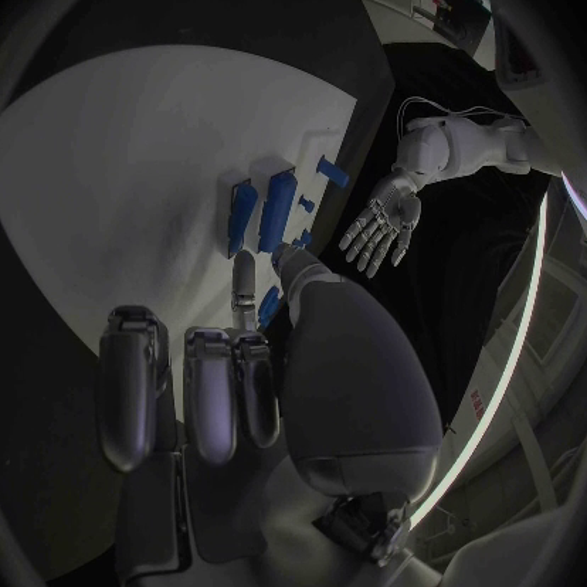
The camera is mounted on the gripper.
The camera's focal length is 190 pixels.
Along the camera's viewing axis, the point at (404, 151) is 0.302 meters out.
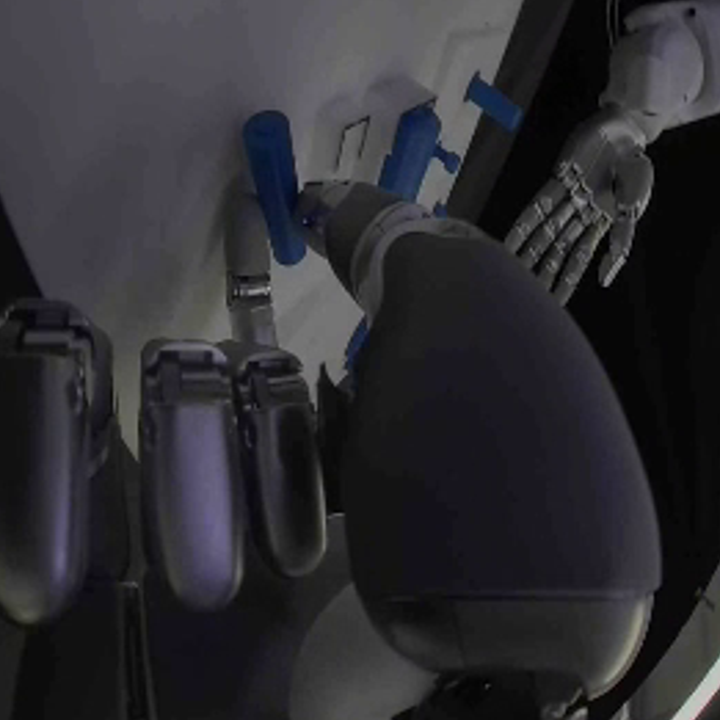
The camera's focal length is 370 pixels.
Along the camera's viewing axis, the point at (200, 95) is 0.090 meters out.
